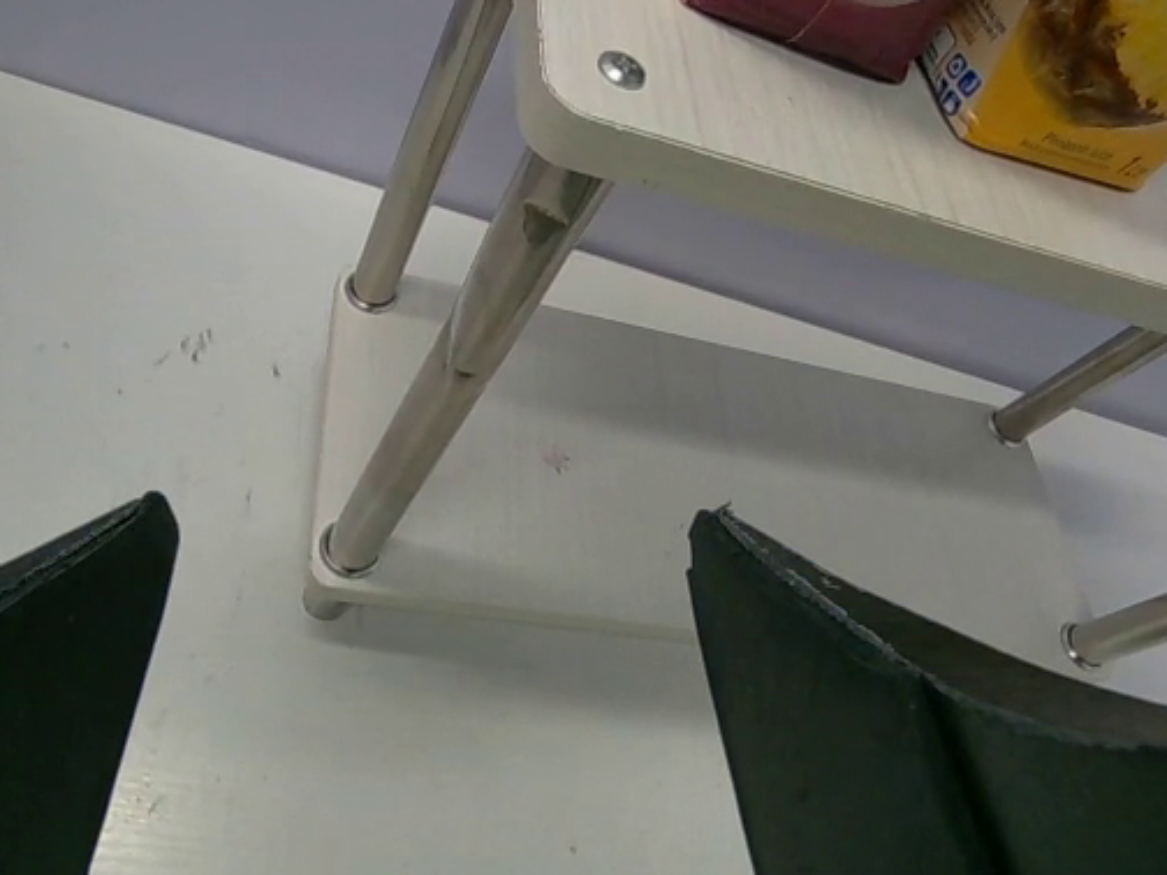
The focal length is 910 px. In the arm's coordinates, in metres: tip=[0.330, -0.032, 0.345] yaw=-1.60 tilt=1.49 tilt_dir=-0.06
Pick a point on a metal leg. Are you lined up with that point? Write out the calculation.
Metal leg: pixel (547, 209)
Going straight down, the gripper lands at: (209, 848)
Gap right in the picture ≈ 0.033 m
Gap up in the picture ≈ 0.106 m
Picture right, in the arm's axes = (cos(yaw), sin(yaw)) = (cos(-1.60), sin(-1.60)) = (-0.029, -1.000)
Picture up, in the arm's axes = (-sin(yaw), cos(yaw)) = (1.000, -0.029)
Move = gap right · picture right + gap up · picture up = 0.033 · (-0.029, -1.000) + 0.106 · (1.000, -0.029) = (0.105, -0.036) m
New position = tip + move = (0.330, -0.032) + (0.105, -0.036) = (0.435, -0.068) m
Distance to move = √(0.105² + (-0.036)²) = 0.111 m
Lined up (within 0.02 m)? 0.111 ≥ 0.02, so no
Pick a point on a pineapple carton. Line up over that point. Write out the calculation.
Pineapple carton: pixel (1066, 65)
Going straight down, the gripper lands at: (209, 848)
Gap right in the picture ≈ 0.146 m
Gap up in the picture ≈ 0.132 m
Picture right, in the arm's axes = (cos(yaw), sin(yaw)) = (cos(-1.60), sin(-1.60)) = (-0.029, -1.000)
Picture up, in the arm's axes = (-sin(yaw), cos(yaw)) = (1.000, -0.029)
Move = gap right · picture right + gap up · picture up = 0.146 · (-0.029, -1.000) + 0.132 · (1.000, -0.029) = (0.128, -0.150) m
New position = tip + move = (0.330, -0.032) + (0.128, -0.150) = (0.458, -0.182) m
Distance to move = √(0.128² + (-0.150)²) = 0.197 m
Already lined up (within 0.02 m)? 0.197 ≥ 0.02, so no
